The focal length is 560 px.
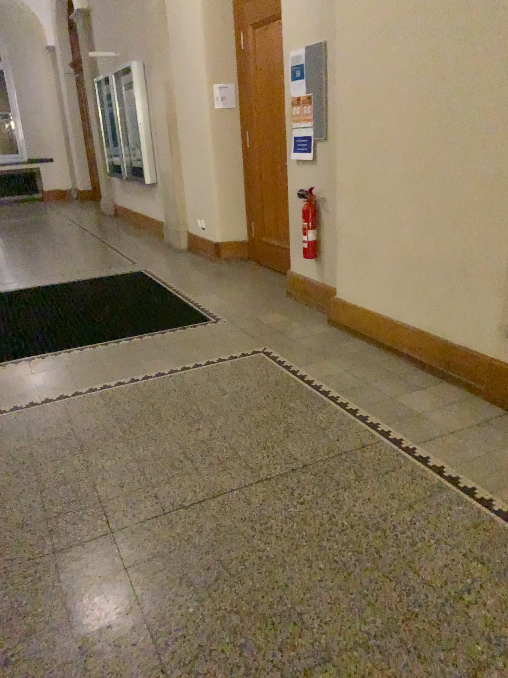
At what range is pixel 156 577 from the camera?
1787 millimetres

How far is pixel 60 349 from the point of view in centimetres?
383

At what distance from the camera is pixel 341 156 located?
3529mm

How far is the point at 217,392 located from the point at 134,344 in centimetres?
100

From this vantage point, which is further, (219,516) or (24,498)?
(24,498)

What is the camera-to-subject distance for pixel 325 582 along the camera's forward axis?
1732 mm

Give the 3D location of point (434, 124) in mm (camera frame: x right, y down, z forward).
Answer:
(891, -1018, 2770)

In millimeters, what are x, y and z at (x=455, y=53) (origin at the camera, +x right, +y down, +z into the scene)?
(925, -1273, 2574)

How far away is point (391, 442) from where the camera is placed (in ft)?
8.10

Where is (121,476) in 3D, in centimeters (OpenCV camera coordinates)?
(-54, 60, 234)

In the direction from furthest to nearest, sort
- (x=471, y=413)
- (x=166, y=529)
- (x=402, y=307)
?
(x=402, y=307)
(x=471, y=413)
(x=166, y=529)

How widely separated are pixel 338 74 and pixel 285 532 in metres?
2.69

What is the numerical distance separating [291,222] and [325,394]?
200cm

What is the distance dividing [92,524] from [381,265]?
2209 mm

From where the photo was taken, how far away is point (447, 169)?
9.02ft

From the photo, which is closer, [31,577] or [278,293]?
[31,577]

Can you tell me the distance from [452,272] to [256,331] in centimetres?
151

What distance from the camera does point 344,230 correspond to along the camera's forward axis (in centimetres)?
368

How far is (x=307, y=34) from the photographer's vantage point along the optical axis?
3.81 metres

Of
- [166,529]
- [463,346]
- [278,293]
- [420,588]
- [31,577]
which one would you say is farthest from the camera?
[278,293]

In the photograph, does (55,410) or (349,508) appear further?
(55,410)

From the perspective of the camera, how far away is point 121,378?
10.8 ft

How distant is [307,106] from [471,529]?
307 cm
